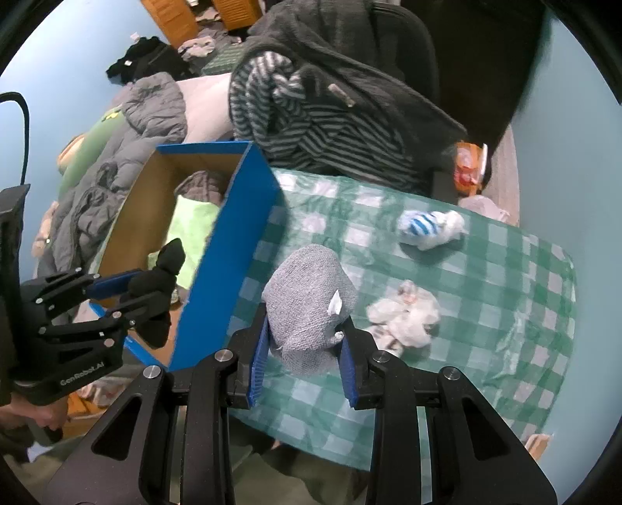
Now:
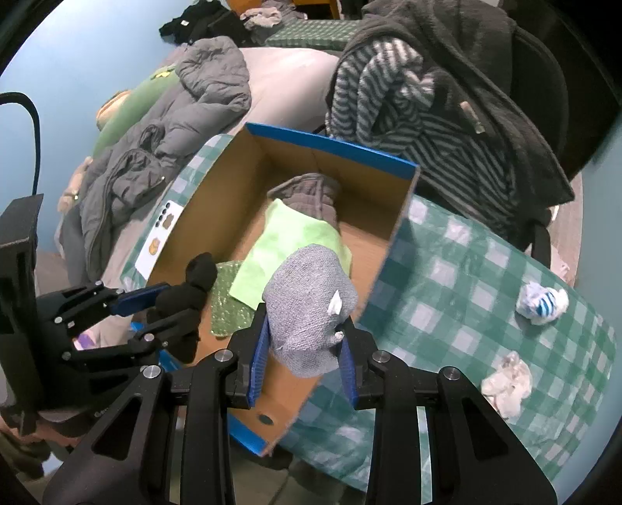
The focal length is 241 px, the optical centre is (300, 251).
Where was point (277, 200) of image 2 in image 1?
[179, 196]
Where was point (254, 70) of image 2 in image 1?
[189, 100]
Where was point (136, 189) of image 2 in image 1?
[98, 222]
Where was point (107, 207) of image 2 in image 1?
[75, 242]
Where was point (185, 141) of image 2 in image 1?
[133, 174]
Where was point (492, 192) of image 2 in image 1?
[386, 156]
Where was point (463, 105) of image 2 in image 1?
[330, 87]
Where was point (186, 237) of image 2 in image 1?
[123, 235]
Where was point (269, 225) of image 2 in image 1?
[175, 215]
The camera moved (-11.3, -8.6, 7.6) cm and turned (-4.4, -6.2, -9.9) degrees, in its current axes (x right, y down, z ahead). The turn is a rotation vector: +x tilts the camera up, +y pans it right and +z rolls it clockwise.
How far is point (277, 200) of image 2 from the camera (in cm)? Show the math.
Same point in image 1: (179, 196)
Lens distortion: too large to triangulate
Estimated depth ≈ 28.5 cm
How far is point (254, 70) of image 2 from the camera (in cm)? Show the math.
Same point in image 1: (189, 100)
Lens distortion: too large to triangulate
Estimated depth ≈ 94.3 cm
